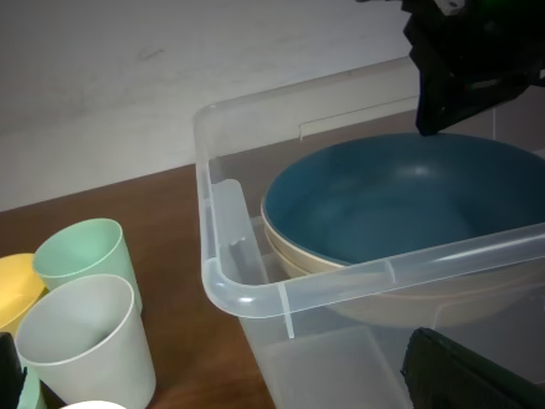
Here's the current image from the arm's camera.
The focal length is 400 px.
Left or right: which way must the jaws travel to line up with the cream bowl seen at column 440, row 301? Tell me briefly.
Right, no doubt.
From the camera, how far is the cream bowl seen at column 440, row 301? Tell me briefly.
Roughly 18.4 cm.
